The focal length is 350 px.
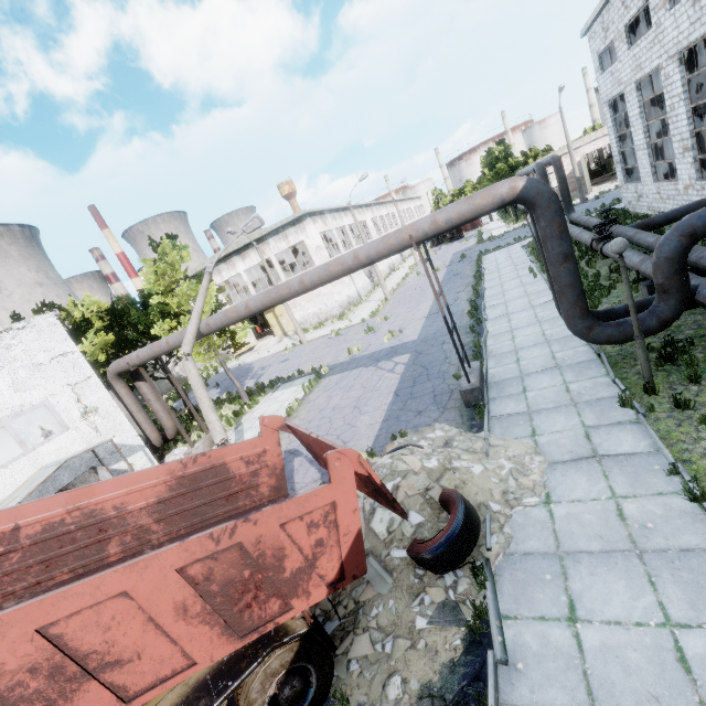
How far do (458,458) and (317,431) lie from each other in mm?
6709

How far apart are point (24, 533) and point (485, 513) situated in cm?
752

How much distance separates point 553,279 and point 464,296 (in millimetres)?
13607

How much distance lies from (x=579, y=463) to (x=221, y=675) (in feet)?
22.2

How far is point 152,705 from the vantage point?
14.3 ft

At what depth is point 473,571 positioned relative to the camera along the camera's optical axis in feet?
17.4

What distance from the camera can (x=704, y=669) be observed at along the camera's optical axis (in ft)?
12.3

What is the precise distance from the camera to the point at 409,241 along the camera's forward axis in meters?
8.98

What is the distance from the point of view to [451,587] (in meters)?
5.64

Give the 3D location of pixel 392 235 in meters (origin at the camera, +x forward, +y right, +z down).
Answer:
(9.12, 1.01, -3.04)

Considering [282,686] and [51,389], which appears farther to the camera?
[51,389]

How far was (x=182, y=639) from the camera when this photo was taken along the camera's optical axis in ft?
12.3

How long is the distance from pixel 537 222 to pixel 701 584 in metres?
6.93

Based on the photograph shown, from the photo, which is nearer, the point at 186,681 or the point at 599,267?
the point at 186,681

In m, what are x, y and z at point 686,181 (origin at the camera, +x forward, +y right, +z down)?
(16.09, 15.21, -7.82)

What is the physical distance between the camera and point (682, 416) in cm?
681

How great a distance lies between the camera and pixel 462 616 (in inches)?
203

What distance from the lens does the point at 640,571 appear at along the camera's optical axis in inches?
189

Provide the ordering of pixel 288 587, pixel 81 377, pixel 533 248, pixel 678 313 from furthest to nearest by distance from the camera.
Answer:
1. pixel 533 248
2. pixel 81 377
3. pixel 678 313
4. pixel 288 587

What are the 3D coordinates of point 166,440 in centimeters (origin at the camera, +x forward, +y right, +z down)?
(1723, -913, 428)

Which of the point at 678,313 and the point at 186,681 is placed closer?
the point at 186,681

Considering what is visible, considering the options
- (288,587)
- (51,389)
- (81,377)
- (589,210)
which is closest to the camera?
(288,587)

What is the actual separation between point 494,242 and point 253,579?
38255mm
